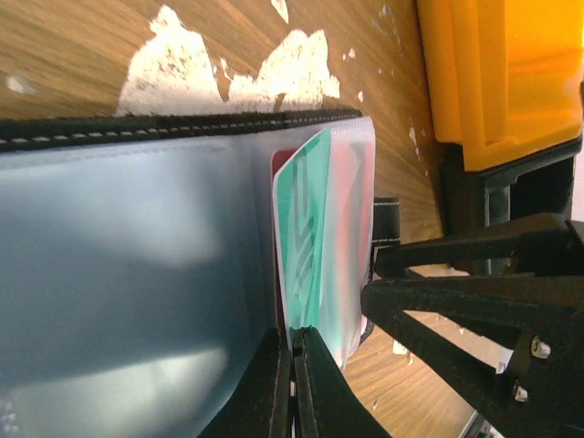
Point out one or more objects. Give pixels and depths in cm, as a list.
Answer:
- teal credit card (306, 228): 9.9 cm
- orange bin (502, 73): 18.6 cm

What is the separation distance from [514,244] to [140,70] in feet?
0.506

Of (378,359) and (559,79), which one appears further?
(559,79)

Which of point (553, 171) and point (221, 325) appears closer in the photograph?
point (221, 325)

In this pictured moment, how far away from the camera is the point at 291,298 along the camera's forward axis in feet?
0.297

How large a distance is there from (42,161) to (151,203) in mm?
22

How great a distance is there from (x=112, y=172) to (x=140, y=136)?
0.035 feet

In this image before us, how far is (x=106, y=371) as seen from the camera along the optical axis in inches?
2.84

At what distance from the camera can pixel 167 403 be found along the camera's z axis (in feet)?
0.276

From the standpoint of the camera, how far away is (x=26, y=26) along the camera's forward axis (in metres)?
0.061

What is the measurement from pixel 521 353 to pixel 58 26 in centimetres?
15.7

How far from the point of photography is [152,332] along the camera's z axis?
0.080 metres

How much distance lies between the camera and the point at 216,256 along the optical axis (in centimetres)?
9.3

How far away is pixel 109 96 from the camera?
0.073 m

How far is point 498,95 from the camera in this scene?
0.192 metres

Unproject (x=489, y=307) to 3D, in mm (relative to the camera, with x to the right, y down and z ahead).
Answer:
(66, 28, 117)

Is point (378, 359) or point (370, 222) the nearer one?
point (370, 222)

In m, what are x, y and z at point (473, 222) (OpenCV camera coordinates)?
(0.123, 0.000, 0.240)
